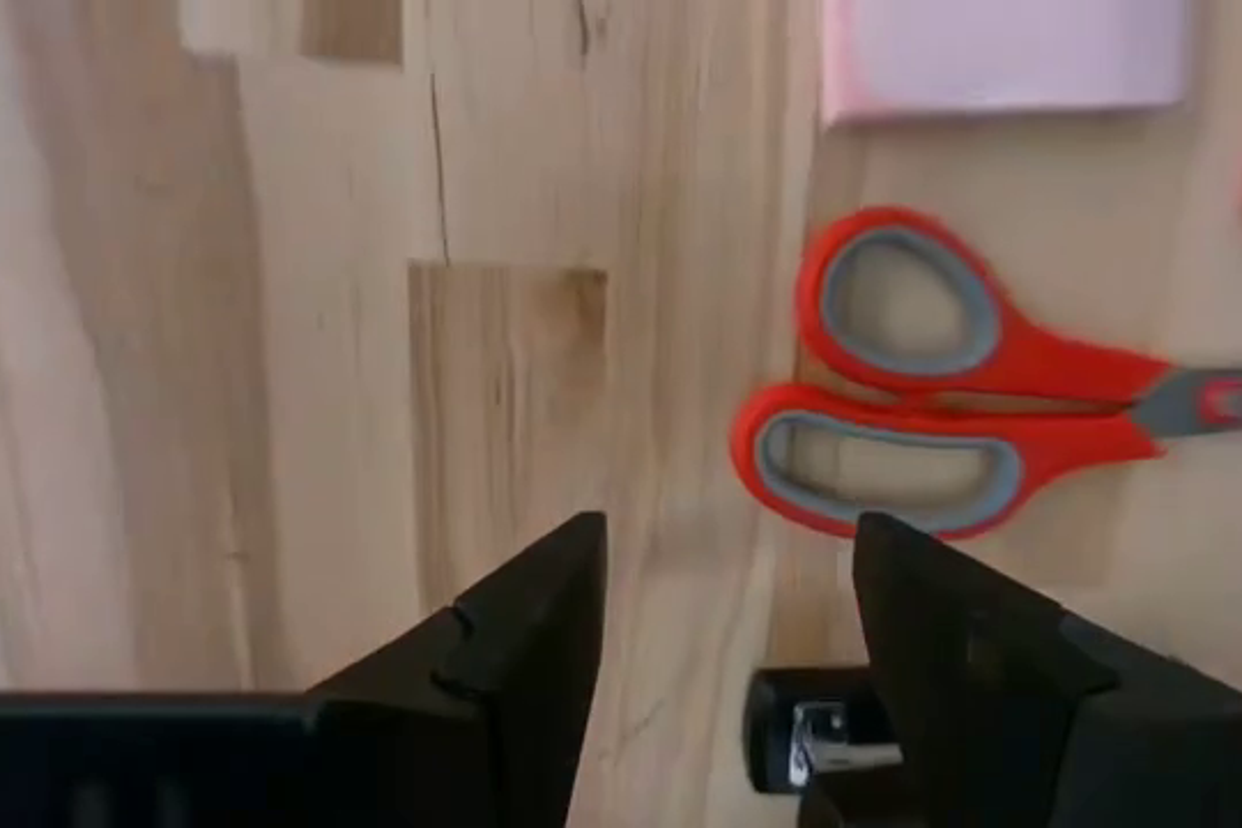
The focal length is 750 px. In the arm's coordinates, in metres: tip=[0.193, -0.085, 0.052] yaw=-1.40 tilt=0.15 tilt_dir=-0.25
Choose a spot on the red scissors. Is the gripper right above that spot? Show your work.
Red scissors: at (1160, 401)
Going straight down, the gripper lands at: (705, 446)
Error right in the picture ≈ 0.107 m
Error up in the picture ≈ 0.009 m
Picture right, in the arm's axes = (cos(yaw), sin(yaw)) = (cos(-1.40), sin(-1.40)) = (0.170, -0.985)
Picture up, in the arm's axes = (-sin(yaw), cos(yaw)) = (0.985, 0.170)
Move = error right × picture right + error up × picture up = 0.107 × (0.170, -0.985) + 0.009 × (0.985, 0.170) = (0.027, -0.104) m
New position = tip + move = (0.193, -0.085) + (0.027, -0.104) = (0.220, -0.189) m
Length of the move = √(0.027² + (-0.104)²) = 0.107 m
Lined up (within 0.02 m)? 0.107 ≥ 0.02, so no
